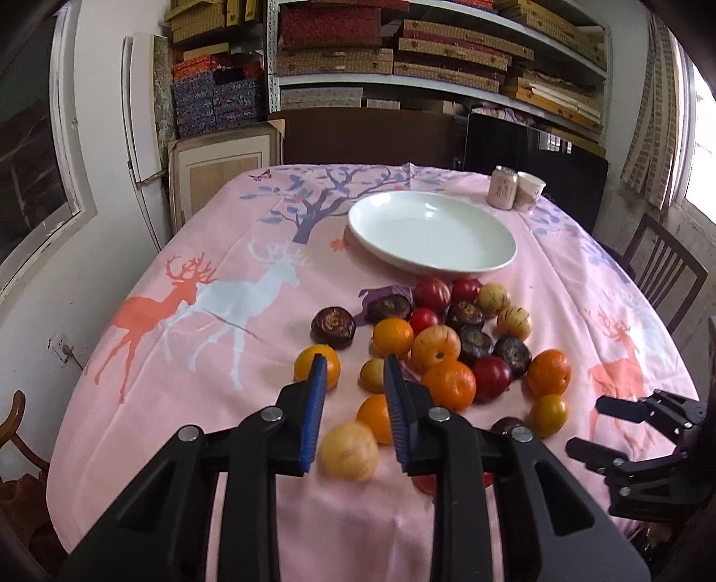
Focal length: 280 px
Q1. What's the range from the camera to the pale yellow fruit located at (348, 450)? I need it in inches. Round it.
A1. Roughly 5in from the viewpoint.

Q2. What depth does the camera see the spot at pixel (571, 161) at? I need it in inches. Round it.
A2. I'd say 39in.

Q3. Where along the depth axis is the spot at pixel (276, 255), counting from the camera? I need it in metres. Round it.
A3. 0.36m or so.

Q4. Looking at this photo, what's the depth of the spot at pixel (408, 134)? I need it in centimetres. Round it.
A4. 112cm or so.

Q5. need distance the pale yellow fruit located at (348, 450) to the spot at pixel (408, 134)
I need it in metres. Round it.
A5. Around 1.32m.

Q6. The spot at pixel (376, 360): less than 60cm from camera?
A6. Yes

